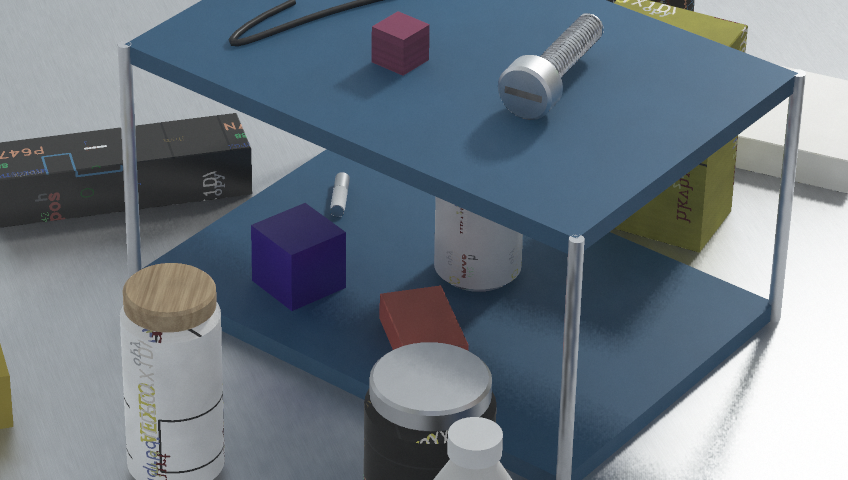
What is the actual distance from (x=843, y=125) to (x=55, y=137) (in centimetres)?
58.0

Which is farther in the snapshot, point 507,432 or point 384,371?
point 507,432

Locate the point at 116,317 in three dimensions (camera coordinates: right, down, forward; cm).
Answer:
(-21.0, 5.3, 200.8)

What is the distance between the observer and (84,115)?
2227 millimetres

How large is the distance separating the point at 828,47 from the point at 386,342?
1.803 ft

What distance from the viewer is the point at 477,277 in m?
2.004

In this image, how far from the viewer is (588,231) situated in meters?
1.754

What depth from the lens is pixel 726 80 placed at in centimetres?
190.2

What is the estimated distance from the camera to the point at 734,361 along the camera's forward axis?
1978 mm

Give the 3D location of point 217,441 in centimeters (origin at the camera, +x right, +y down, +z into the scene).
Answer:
(-12.9, 12.6, 184.2)

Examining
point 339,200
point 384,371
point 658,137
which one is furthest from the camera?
point 339,200

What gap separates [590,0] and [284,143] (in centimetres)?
31.6

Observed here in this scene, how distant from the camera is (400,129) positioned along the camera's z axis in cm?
184.5

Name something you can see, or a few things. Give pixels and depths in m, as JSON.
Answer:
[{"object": "battery", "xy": [339, 194], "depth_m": 2.097}]

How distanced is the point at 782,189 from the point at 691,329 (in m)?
0.114

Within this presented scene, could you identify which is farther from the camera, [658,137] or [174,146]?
[174,146]

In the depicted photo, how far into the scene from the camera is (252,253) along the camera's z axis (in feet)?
6.595

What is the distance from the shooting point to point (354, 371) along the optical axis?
1938 millimetres
